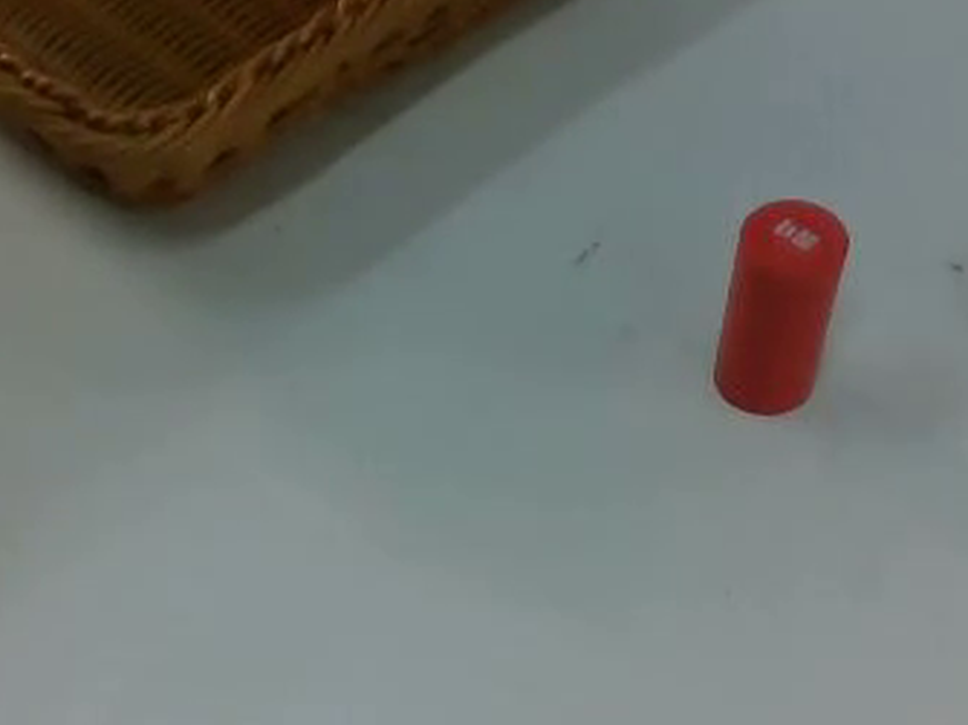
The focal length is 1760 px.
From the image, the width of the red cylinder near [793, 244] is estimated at 2.7 cm.
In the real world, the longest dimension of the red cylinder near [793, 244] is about 6.3 cm.
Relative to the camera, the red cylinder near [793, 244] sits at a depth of 46.7 cm.
